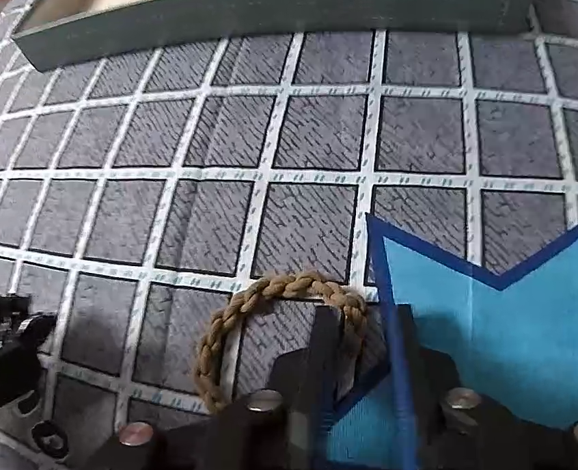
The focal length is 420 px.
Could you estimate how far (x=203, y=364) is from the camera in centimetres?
13.4

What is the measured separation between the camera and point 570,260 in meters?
0.122

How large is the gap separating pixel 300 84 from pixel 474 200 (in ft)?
0.293

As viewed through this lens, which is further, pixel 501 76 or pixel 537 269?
pixel 501 76

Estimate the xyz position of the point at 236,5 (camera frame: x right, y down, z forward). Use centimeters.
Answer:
(-2.8, -10.5, 17.3)

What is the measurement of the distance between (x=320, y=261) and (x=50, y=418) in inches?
5.10

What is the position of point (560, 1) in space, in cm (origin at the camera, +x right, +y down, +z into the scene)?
(14.5, -13.0, 16.9)

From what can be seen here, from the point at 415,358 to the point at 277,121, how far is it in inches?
4.49

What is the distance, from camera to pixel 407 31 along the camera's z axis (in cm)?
17.6

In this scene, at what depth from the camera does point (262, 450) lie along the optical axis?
0.073 metres

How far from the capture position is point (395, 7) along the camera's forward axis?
0.536 ft

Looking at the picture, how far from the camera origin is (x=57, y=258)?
168 millimetres

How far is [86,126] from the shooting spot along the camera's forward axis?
19.6cm

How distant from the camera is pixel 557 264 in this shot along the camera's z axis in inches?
4.85

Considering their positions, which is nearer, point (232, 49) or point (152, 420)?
point (152, 420)

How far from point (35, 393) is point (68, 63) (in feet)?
0.614

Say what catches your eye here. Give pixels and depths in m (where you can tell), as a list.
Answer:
- checked grey tablecloth (303, 158): 0.160 m
- grey tray (303, 11): 0.174 m
- tan braided ring (275, 336)

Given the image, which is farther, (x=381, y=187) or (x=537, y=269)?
(x=381, y=187)
